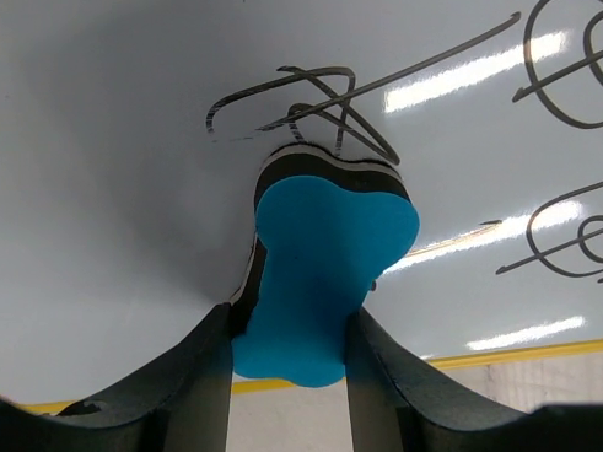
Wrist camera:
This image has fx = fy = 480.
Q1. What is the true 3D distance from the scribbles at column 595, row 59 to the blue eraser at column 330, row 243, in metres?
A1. About 0.076 metres, straight-line.

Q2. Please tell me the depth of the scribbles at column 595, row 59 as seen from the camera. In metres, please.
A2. 0.115 metres or so.

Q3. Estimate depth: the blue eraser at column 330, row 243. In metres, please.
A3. About 0.121 metres from the camera.

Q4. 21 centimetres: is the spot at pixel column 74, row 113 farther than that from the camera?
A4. no

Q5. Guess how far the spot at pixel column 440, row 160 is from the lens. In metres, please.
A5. About 0.130 metres.

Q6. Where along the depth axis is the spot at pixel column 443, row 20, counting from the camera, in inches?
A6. Around 4.3 inches.

